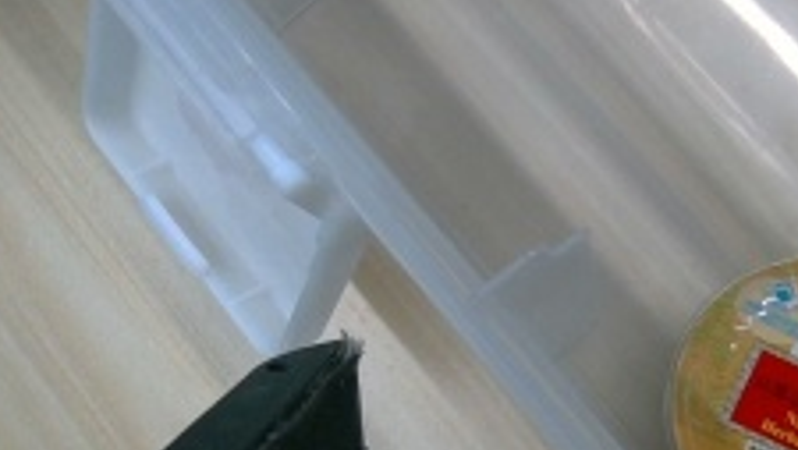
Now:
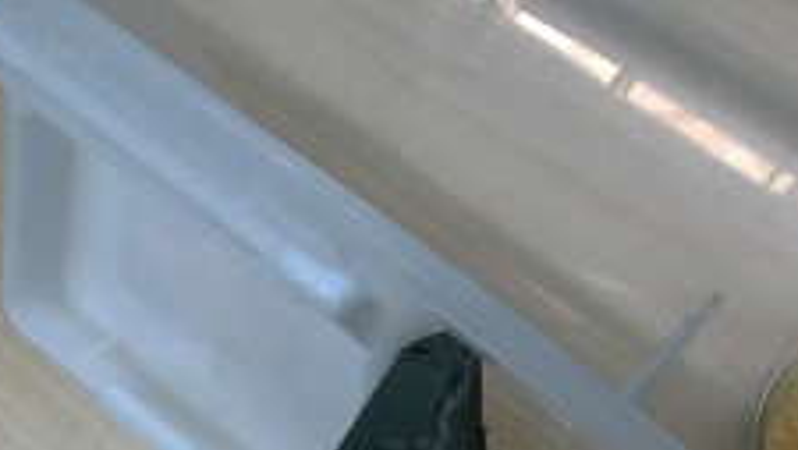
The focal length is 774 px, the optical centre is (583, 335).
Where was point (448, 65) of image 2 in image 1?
out of view
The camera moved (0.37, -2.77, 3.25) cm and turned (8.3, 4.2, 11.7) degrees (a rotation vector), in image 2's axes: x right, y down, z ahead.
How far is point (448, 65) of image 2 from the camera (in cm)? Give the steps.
Same point in image 1: out of view, so can't triangulate
Depth by eye ~ 19.9 cm
